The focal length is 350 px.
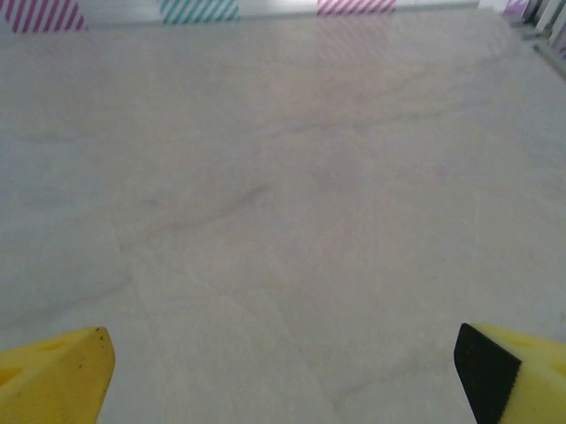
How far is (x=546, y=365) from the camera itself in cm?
6.8

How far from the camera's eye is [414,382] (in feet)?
0.483

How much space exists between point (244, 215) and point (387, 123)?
13.0 centimetres

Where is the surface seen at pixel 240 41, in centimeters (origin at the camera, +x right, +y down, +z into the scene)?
(-3.9, -17.2, 34.5)

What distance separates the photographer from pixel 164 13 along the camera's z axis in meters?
0.386

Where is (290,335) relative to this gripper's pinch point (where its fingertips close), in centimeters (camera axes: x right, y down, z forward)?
(0.4, 2.2, 6.9)

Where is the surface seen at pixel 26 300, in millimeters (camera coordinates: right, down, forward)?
(-131, 46, 179)

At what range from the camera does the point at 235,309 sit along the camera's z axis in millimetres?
171

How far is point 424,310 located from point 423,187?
0.268 ft

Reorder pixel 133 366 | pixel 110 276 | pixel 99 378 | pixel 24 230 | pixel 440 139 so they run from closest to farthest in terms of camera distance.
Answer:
pixel 99 378 < pixel 133 366 < pixel 110 276 < pixel 24 230 < pixel 440 139

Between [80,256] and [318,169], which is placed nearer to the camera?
[80,256]

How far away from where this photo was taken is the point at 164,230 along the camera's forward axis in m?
0.203

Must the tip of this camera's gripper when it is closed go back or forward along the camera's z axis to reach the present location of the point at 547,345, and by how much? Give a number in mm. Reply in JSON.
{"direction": "back", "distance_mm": 17}

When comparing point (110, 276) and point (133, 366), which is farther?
point (110, 276)

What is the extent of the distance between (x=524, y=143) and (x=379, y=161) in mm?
103

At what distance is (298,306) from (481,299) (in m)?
0.090

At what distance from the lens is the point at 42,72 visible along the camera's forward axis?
0.324 metres

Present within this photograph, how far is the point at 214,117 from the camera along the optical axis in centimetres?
26.9

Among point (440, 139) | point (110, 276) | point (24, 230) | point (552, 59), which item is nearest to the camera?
point (110, 276)

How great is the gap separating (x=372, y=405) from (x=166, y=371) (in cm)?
9.0

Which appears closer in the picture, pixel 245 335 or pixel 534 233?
pixel 245 335

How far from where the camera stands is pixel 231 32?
35.8 cm

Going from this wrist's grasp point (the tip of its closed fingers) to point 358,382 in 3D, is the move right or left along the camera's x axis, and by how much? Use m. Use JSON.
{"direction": "right", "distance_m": 0.033}

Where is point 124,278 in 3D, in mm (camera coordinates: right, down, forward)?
(-82, 35, 185)

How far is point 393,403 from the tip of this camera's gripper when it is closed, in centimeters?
8.1

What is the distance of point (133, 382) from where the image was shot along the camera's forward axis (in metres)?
0.152

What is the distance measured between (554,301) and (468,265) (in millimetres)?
40
